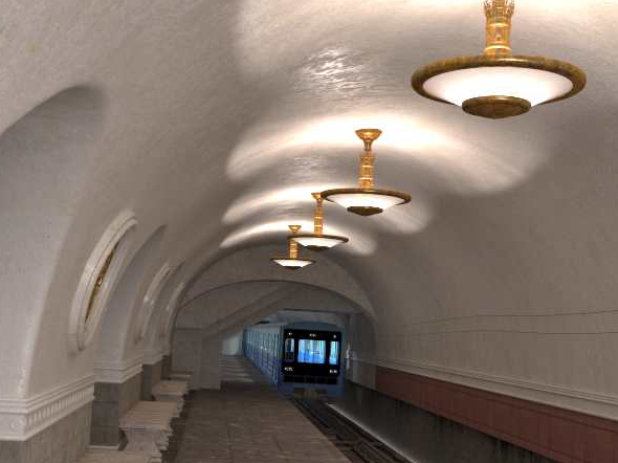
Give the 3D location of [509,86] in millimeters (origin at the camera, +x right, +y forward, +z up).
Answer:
(1125, 5258, 815)

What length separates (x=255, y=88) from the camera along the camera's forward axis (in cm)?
724

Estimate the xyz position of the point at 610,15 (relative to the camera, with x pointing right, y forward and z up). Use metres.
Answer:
(1.96, 6.11, 1.41)

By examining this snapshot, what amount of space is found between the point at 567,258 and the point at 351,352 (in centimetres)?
1955

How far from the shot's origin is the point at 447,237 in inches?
566

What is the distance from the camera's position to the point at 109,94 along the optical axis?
15.3ft

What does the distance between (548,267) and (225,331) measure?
16324 mm

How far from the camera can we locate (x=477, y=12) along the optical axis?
6.49 metres

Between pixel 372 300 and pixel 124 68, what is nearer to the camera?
pixel 124 68

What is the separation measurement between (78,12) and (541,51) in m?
4.46

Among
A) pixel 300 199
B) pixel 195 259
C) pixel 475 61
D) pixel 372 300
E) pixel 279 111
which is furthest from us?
pixel 372 300

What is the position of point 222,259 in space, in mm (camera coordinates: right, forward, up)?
(-2271, 24321, -729)

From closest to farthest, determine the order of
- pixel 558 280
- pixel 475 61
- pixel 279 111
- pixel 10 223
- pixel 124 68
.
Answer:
pixel 124 68 < pixel 475 61 < pixel 10 223 < pixel 279 111 < pixel 558 280

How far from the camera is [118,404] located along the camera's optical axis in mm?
11589

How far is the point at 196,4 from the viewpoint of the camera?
4589 mm

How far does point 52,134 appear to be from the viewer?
5085 millimetres

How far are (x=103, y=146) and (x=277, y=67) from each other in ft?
6.70

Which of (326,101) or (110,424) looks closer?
(326,101)

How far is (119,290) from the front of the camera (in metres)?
11.6

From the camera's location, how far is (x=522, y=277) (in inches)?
492

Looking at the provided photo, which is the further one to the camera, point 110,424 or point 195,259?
point 195,259

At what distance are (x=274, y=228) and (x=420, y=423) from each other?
207 inches

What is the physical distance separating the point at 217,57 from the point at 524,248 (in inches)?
277
